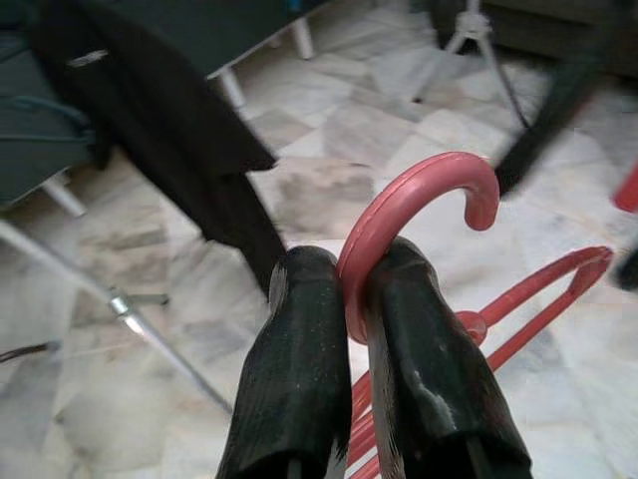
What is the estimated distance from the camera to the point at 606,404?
0.735 meters

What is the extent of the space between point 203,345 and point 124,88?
0.639 metres

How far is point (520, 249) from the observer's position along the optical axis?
3.108 ft

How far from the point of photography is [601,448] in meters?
0.696

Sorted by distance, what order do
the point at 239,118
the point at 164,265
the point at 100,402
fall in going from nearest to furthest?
the point at 239,118
the point at 100,402
the point at 164,265

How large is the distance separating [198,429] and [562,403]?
73.6 cm

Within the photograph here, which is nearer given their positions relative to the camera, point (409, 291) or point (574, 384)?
point (409, 291)

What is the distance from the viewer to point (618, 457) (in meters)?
0.683

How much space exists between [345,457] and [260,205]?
64.0cm

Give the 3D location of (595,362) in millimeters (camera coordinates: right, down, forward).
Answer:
(538, 251, 784)

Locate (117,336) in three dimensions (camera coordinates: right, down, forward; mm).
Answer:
(-544, 265, 1043)

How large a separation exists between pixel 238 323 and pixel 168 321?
0.200 metres

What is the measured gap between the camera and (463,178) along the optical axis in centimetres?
8.4

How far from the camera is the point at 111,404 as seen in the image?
92.9cm

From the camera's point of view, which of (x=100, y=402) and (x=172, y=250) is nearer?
(x=100, y=402)

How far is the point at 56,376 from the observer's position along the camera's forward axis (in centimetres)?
100.8

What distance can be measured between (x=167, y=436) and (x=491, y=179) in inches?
37.97

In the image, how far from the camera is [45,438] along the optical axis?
91.3cm

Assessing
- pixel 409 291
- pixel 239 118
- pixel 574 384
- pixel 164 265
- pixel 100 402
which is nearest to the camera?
pixel 409 291

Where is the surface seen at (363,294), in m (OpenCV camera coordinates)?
(0.008, 0.012, 0.085)

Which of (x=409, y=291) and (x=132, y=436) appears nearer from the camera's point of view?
(x=409, y=291)

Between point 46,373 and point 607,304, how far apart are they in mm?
1349

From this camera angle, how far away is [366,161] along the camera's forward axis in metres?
1.234
